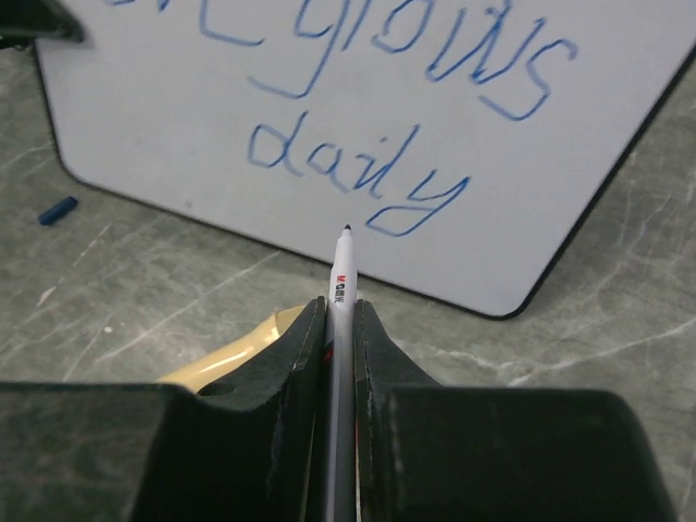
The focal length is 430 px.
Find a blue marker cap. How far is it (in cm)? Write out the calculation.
Pixel: (59, 211)
Opposite edges: (39, 223), (76, 200)
Span in pixels = sqrt((76 - 39)^2 + (223 - 200)^2) = 44 px
True span ≈ 4.5 cm
Depth = focal length * true span / span in pixels = 430 * 4.5 / 44 = 44.0 cm
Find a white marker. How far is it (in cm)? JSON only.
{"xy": [339, 500], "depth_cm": 9.1}
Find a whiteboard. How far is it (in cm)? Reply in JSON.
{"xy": [458, 129], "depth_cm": 27.4}
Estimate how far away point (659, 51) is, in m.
0.217
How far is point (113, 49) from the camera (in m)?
0.302
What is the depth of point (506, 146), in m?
0.272
